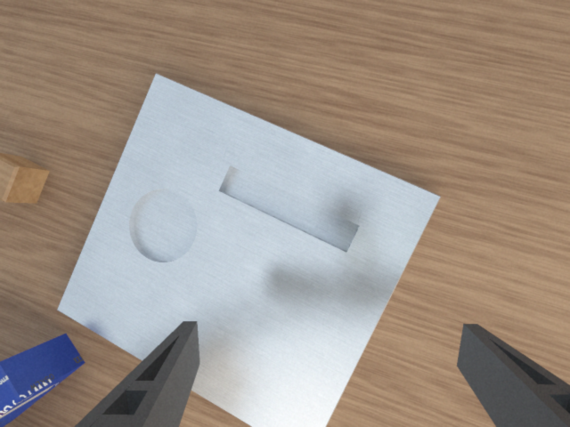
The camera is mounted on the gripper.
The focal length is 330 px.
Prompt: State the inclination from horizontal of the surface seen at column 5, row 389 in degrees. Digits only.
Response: 1

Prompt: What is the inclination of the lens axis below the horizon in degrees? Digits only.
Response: 80

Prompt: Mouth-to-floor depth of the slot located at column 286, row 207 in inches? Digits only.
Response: 0.3

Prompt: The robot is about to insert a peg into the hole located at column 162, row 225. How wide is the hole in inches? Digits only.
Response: 1.5

